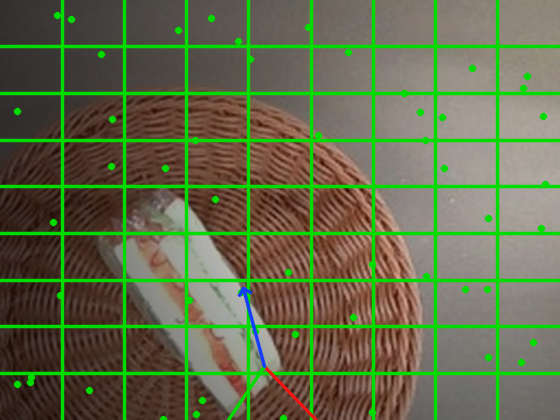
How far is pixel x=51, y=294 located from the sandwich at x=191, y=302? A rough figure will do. Around 120 millimetres.
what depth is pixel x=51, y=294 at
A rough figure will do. Estimated at 547 millimetres.
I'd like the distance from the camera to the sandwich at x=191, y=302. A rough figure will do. About 480 millimetres.
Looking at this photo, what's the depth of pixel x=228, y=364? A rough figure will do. It's roughly 511 millimetres from the lens.
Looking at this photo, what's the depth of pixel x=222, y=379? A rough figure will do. 510 millimetres, roughly.
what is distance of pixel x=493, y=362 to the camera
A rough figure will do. 596 millimetres from the camera.
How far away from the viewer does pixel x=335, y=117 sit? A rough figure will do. It's roughly 619 millimetres from the lens.
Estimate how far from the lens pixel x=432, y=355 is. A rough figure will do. It's about 590 millimetres away.
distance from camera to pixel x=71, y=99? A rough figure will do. The camera is 593 millimetres from pixel x=71, y=99.
